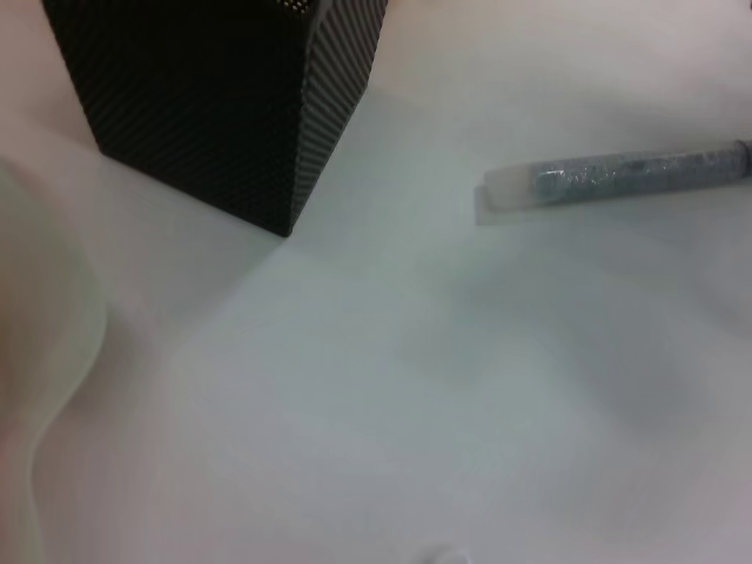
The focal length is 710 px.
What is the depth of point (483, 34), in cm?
28.5
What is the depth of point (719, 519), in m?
0.23
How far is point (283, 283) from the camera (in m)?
0.24
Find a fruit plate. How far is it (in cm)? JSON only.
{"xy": [35, 354], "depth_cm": 19.6}
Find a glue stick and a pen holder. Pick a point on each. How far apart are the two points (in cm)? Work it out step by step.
Glue stick: pixel (623, 176), depth: about 25.5 cm
Pen holder: pixel (225, 106), depth: about 18.5 cm
Offset in the image plane: about 12.7 cm
Depth offset = 25.5 - 18.5 = 7.0 cm
Straight-line distance = sqrt(offset in the image plane^2 + depth offset^2) = sqrt(12.7^2 + 7.0^2) = 14.5 cm
